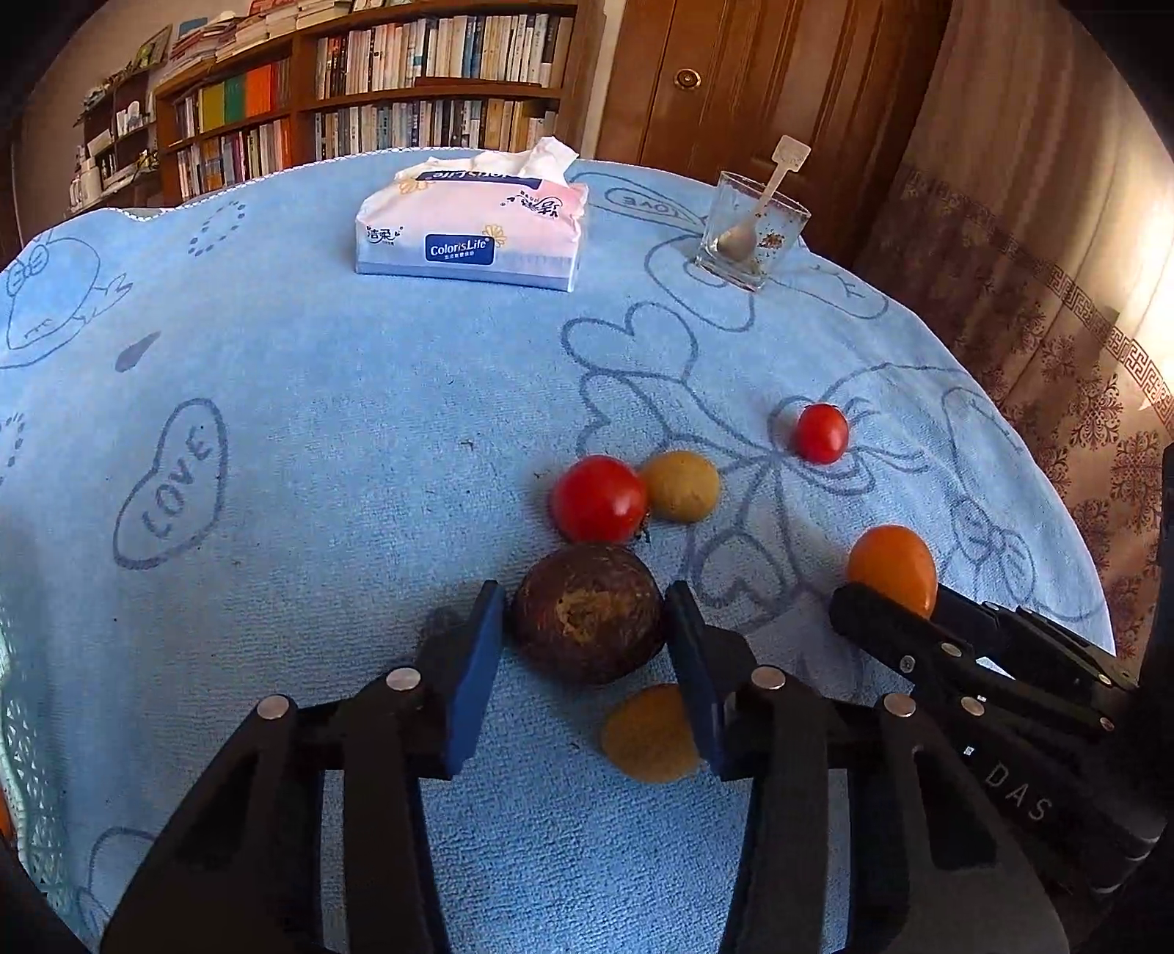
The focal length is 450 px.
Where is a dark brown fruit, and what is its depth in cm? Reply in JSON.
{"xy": [588, 601], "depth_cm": 11.1}
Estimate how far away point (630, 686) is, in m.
0.118
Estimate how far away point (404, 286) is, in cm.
21.4
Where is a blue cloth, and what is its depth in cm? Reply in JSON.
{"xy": [263, 455], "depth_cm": 13.9}
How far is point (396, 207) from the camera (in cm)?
19.7
